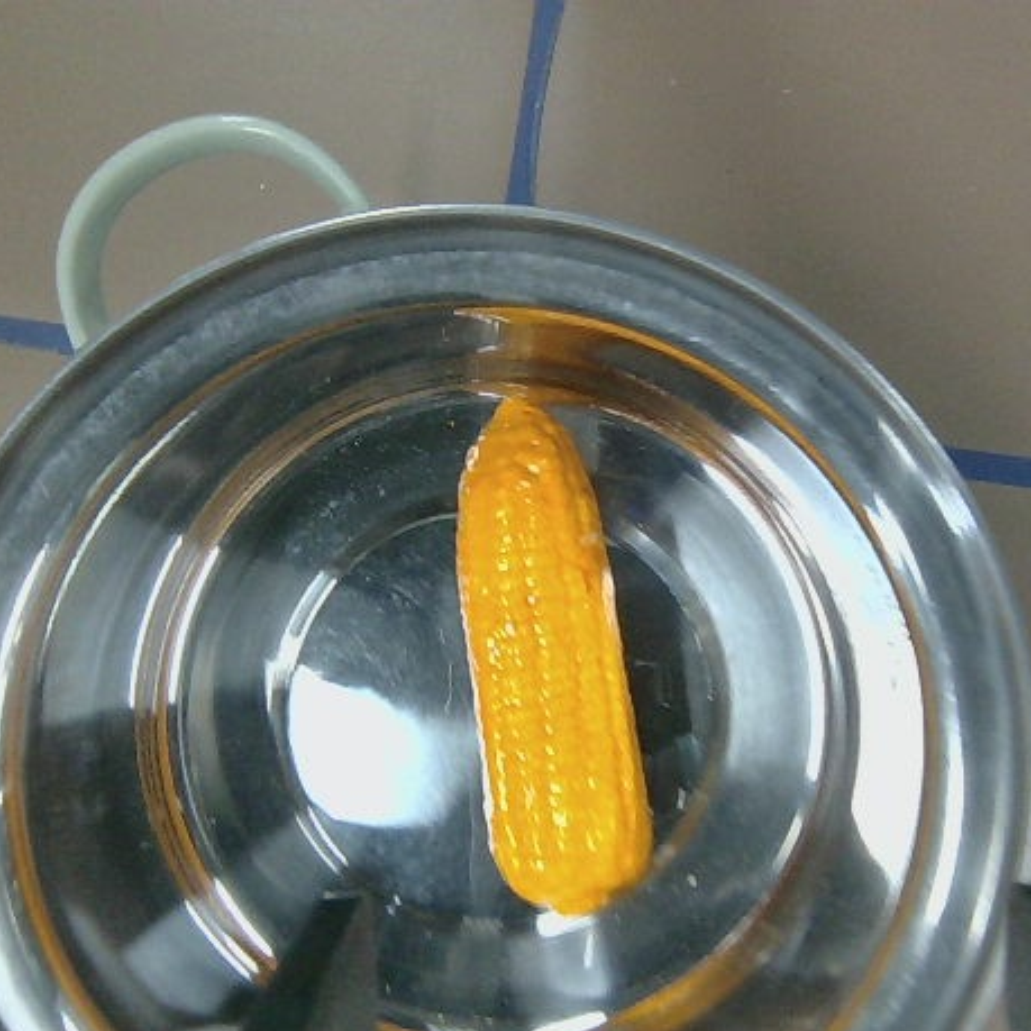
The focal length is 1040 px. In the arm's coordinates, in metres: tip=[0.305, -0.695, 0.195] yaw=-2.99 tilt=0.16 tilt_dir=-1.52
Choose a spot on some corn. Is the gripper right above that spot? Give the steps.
Corn: pixel (567, 809)
Where the gripper would land: (645, 785)
Offset right in the picture ≈ -0.021 m
Offset up in the picture ≈ -0.005 m
Picture right, in the arm's axes = (cos(yaw), sin(yaw)) = (cos(-2.99), sin(-2.99)) = (-0.989, -0.151)
Picture up, in the arm's axes = (-sin(yaw), cos(yaw)) = (0.151, -0.989)
Move = offset right * picture right + offset up * picture up = -0.021 * (-0.989, -0.151) + (-0.005) * (0.151, -0.989) = (0.020, 0.008) m
Goal = tip + move = (0.305, -0.695) + (0.020, 0.008) = (0.325, -0.687) m
Distance to move = sqrt(0.020^2 + 0.008^2) = 0.022 m
Lined up (within 0.02 m)? 0.022 >= 0.02, so no
